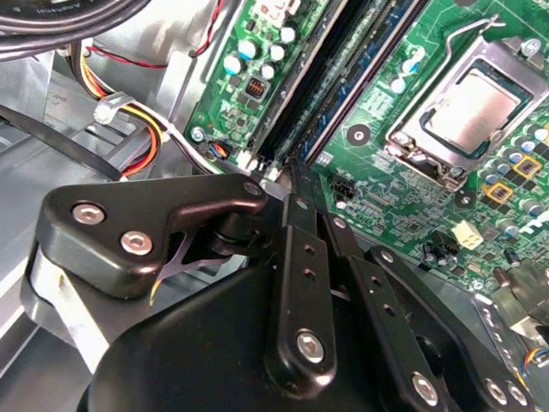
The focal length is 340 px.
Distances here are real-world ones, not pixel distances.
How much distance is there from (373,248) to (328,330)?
0.06 meters

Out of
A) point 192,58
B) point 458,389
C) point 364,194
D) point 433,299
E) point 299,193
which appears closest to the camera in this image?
point 458,389

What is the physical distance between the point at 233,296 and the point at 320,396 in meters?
0.03

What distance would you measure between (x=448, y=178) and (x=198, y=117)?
0.14 m

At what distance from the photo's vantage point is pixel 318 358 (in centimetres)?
6.4

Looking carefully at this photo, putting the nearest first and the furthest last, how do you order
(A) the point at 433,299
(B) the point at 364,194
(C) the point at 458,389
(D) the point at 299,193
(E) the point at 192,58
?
(C) the point at 458,389 < (A) the point at 433,299 < (D) the point at 299,193 < (E) the point at 192,58 < (B) the point at 364,194

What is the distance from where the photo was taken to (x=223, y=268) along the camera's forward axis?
0.25 metres

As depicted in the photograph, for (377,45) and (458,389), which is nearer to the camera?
(458,389)

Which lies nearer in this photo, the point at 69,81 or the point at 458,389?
the point at 458,389

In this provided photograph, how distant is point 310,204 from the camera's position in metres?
0.13

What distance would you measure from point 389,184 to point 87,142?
17.6 cm

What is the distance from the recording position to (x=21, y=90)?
13.3cm

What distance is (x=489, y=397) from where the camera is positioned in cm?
7.8

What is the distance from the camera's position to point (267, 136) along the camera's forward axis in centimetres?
16.5

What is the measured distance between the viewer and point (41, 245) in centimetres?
7.3

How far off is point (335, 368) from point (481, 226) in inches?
7.00

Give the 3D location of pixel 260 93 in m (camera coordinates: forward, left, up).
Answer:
(0.165, 0.006, 0.053)

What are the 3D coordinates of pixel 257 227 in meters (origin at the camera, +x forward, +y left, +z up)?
(0.114, 0.005, -0.008)

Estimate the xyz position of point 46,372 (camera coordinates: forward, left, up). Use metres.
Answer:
(0.163, 0.110, -0.082)

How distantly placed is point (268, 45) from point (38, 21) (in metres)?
0.09

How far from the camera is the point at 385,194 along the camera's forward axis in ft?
0.64

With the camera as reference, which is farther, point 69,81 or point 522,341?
point 522,341

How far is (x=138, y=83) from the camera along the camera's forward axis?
0.18 meters
